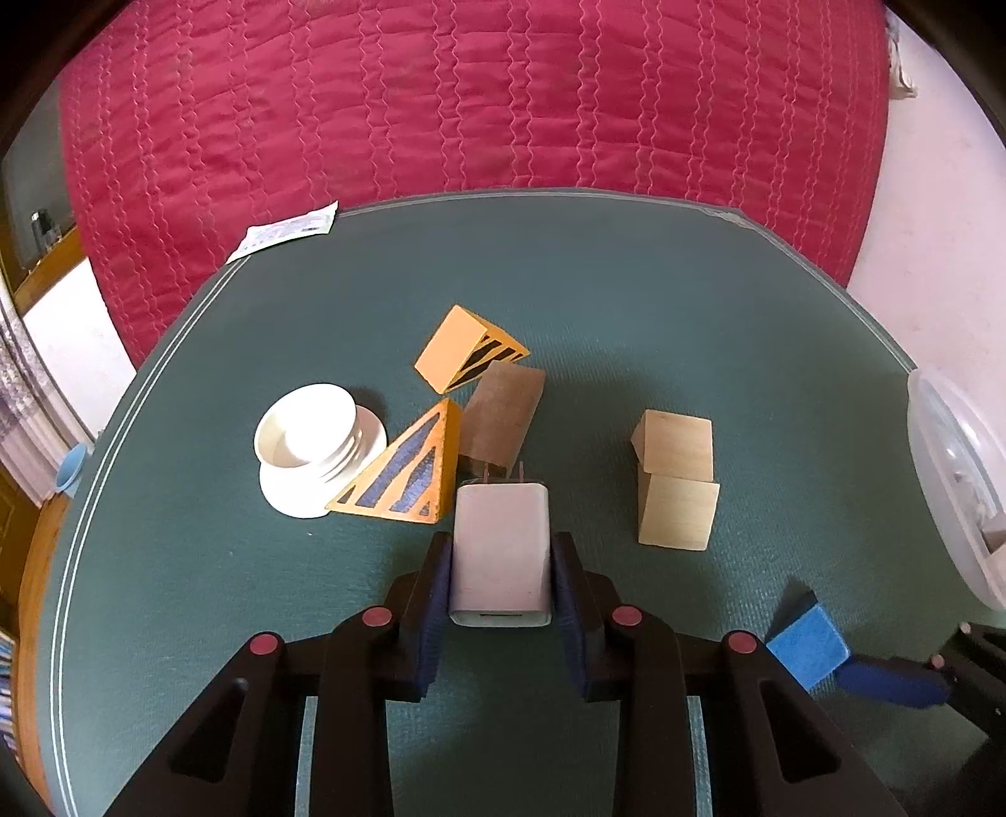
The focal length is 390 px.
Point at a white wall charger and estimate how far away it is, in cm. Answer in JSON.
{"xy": [502, 553], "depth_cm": 11.0}
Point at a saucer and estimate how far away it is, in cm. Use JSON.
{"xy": [293, 494], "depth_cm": 14.1}
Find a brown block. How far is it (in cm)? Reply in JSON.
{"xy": [502, 409], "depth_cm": 16.5}
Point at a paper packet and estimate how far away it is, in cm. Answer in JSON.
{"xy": [287, 230], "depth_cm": 38.6}
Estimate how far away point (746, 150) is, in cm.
43.5
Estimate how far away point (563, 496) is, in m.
0.154
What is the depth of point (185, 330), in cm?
25.9
